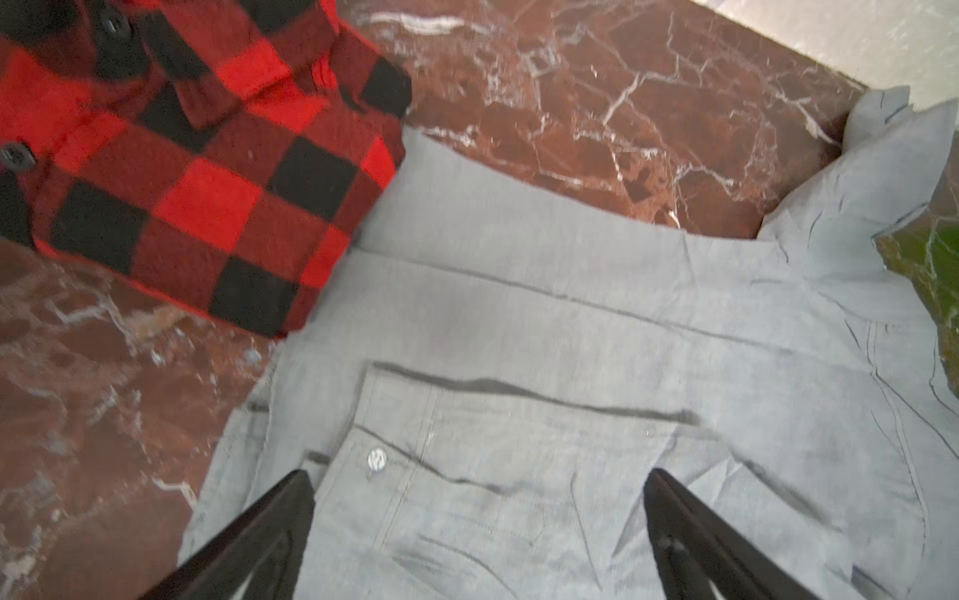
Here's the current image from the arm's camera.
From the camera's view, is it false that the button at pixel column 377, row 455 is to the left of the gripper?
no
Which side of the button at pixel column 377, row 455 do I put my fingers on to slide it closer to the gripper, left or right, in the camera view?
left
